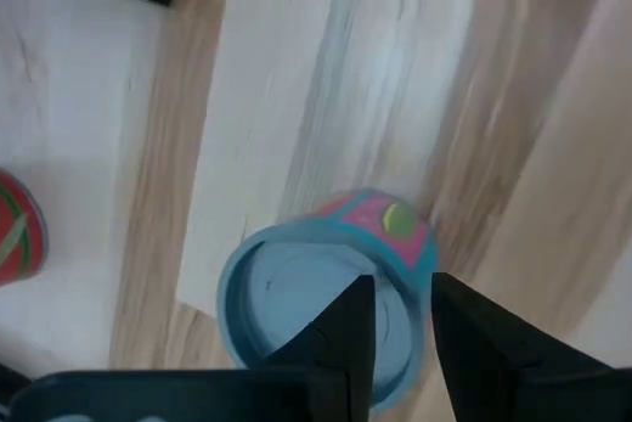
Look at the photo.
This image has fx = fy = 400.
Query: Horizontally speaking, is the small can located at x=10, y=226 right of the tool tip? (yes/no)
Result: no
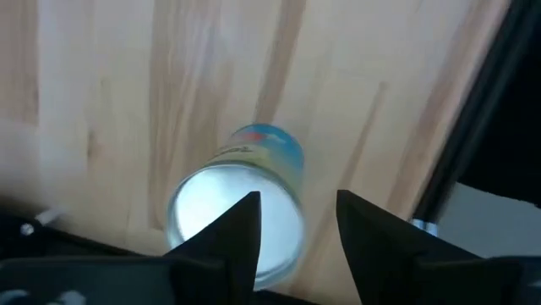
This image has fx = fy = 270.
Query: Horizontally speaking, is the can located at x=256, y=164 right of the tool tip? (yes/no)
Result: no
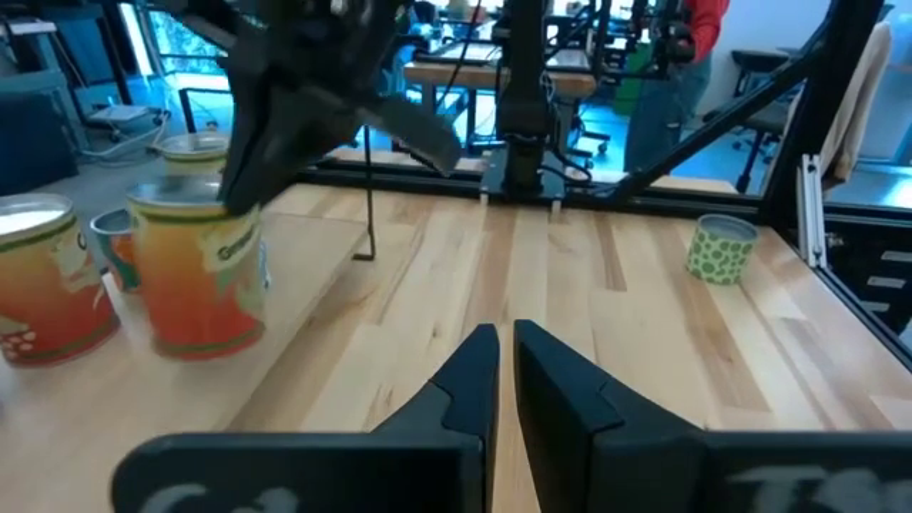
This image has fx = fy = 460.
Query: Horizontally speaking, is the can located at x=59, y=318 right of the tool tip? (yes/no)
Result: no
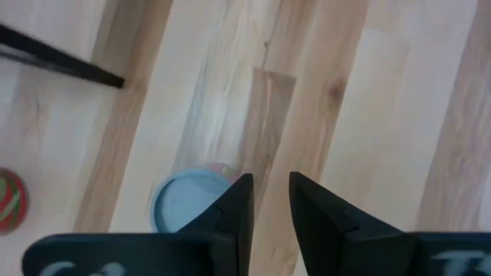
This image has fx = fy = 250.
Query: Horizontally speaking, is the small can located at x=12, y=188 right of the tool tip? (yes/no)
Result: no
